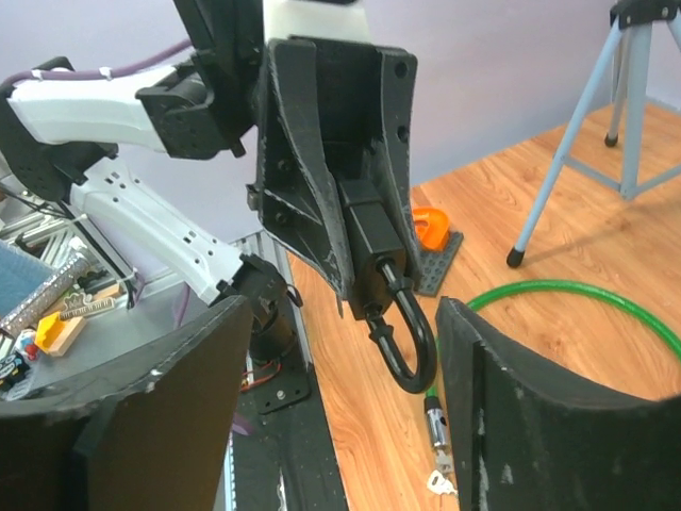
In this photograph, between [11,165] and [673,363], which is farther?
[11,165]

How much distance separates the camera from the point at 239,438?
552 millimetres

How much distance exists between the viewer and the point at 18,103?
426 mm

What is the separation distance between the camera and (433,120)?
0.829 metres

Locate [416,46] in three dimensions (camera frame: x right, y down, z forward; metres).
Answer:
(0.127, -0.346, 0.748)

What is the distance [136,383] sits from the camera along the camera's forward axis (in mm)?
81

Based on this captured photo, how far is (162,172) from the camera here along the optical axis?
78.0cm

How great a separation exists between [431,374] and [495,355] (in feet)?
0.315

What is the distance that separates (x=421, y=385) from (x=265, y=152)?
0.137 meters

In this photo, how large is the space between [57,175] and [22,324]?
19.43 inches

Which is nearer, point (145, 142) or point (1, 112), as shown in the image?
point (145, 142)

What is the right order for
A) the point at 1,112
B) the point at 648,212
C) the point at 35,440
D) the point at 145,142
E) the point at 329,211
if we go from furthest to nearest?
1. the point at 648,212
2. the point at 1,112
3. the point at 145,142
4. the point at 329,211
5. the point at 35,440

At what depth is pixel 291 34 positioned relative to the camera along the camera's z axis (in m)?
0.220

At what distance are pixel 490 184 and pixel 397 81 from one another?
1.919 feet

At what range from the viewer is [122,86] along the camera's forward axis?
1.227 ft

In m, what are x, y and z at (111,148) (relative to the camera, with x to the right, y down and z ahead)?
(-0.257, -0.120, 0.518)

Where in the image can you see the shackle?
[403,341]

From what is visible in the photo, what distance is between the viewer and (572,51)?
0.813 meters
